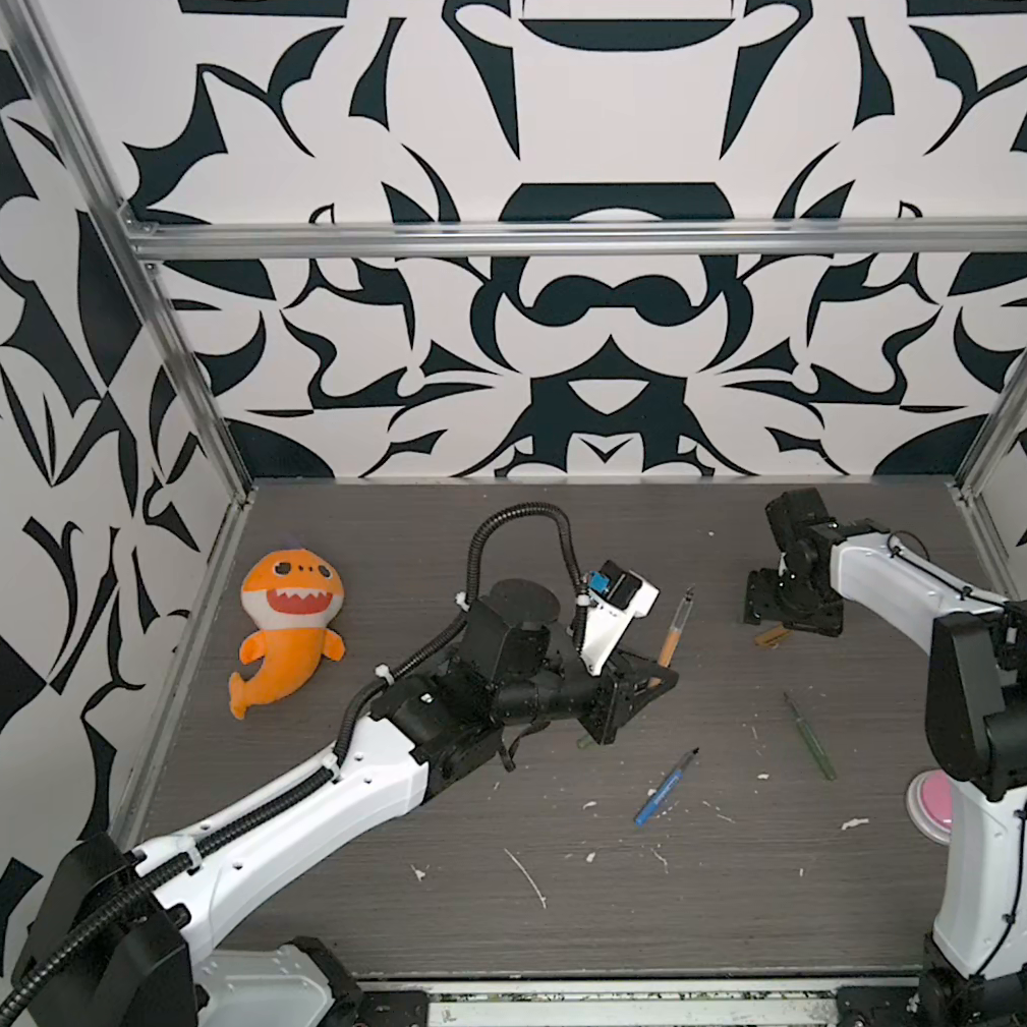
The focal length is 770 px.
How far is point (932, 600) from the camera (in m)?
0.625
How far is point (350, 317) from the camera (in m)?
1.068
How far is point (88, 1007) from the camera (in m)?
0.405
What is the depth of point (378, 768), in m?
0.517
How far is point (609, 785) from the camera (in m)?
0.916
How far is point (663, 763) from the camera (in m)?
0.933
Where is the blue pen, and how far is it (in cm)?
(666, 787), 91.1 cm
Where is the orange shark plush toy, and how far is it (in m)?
(292, 596), 0.988 m
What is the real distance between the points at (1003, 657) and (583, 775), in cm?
49.2
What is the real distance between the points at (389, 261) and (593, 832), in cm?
76.0
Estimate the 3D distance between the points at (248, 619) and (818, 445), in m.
0.898
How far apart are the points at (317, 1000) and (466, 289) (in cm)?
83.4
